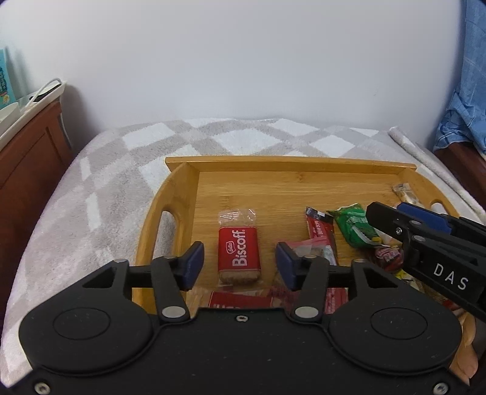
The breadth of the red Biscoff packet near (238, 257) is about three centimetres.
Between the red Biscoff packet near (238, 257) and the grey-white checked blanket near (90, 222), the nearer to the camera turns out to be the red Biscoff packet.
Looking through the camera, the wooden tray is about twenty-six centimetres away.
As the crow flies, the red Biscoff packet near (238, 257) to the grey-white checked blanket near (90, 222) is nineteen centimetres.
